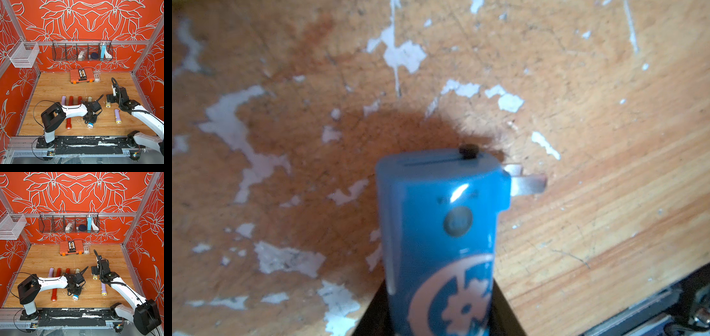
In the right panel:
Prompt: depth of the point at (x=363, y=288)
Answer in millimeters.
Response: 93 millimeters.

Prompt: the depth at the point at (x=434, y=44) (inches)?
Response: 2.6 inches.

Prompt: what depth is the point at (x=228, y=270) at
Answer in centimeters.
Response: 7.5 centimeters.

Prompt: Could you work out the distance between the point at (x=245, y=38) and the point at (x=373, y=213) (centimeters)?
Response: 6.0 centimeters.

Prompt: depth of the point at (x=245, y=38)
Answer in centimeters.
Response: 5.4 centimeters.

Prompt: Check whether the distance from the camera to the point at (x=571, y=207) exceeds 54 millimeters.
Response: Yes.

